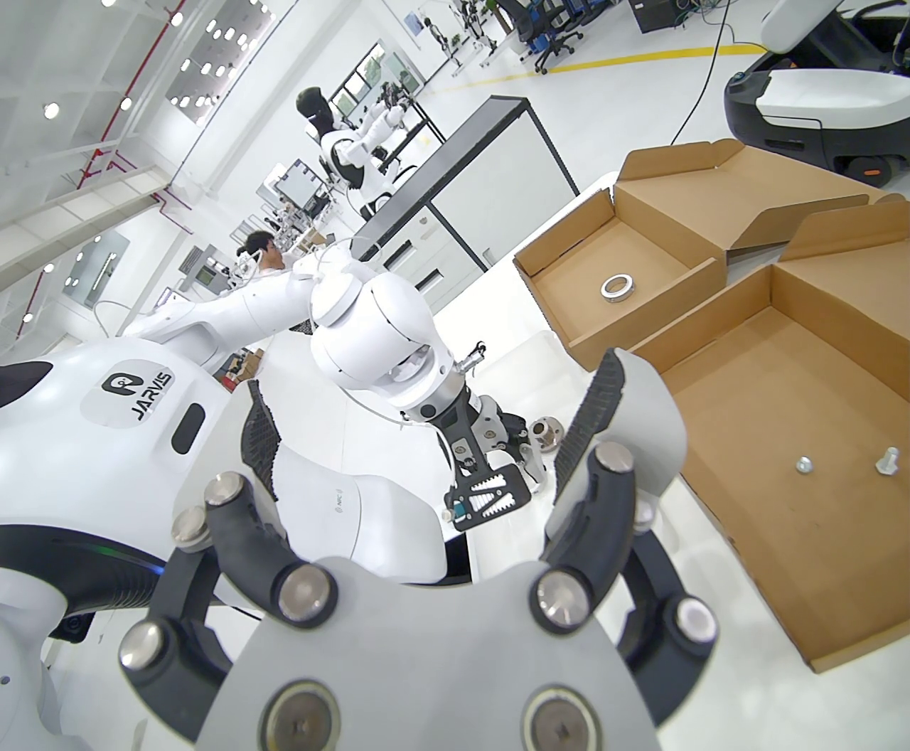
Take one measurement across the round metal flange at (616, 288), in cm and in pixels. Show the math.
Actual size ≈ 5.3 cm
Edges: (602, 295), (633, 280)
Apparent size = sqrt((633 - 602)^2 + (295 - 280)^2) = 34 px
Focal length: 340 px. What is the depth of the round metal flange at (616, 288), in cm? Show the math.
Depth = focal length * actual size / apparent size = 340 * 5.3 / 34 = 53.0 cm
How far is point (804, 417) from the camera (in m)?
0.312
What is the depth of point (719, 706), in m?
0.246
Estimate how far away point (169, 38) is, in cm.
411.7
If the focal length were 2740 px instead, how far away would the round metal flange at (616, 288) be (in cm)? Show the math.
Depth = focal length * actual size / apparent size = 2740 * 5.3 / 34 = 427.1 cm
